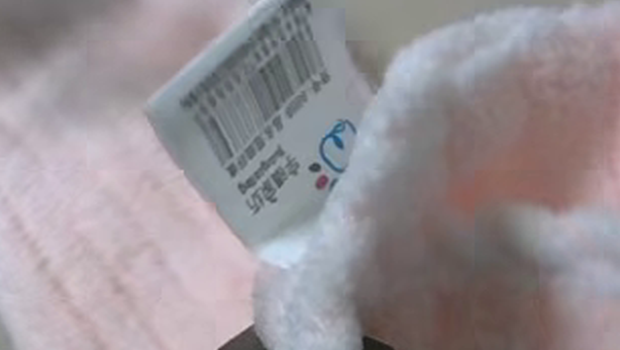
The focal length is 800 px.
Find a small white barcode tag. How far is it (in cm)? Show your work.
Location: (267, 108)
Opposite edges: (199, 189), (348, 50)
Span in pixels = √((348 − 199)² + (189 − 50)²) = 204 px
Real span ≈ 2.9 cm
Distance = focal length × real span ÷ span in pixels = 800 × 2.9 ÷ 204 = 11.4 cm
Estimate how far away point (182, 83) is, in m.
0.113
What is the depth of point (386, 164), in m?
0.081
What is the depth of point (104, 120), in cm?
22.7
